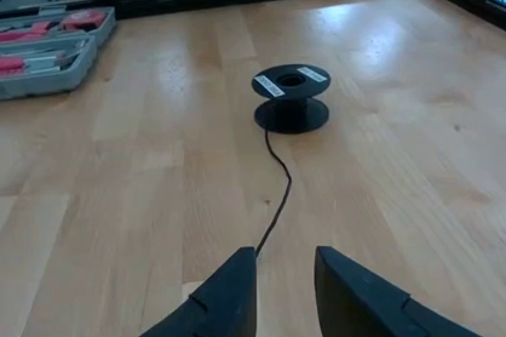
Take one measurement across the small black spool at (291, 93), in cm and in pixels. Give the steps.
Physical size ≈ 6.2 cm
Opposite edges: (291, 64), (291, 132)
Size in the image = 132 − 64 = 68 px
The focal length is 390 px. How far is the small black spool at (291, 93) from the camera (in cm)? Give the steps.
Depth = focal length × physical size ÷ size in the image = 390 × 6.2 ÷ 68 = 35.6 cm
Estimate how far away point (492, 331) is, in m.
0.196
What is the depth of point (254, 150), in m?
0.329
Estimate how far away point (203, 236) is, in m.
0.260
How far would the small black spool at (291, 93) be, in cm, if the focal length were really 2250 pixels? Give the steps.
Depth = focal length × physical size ÷ size in the image = 2250 × 6.2 ÷ 68 = 205.1 cm
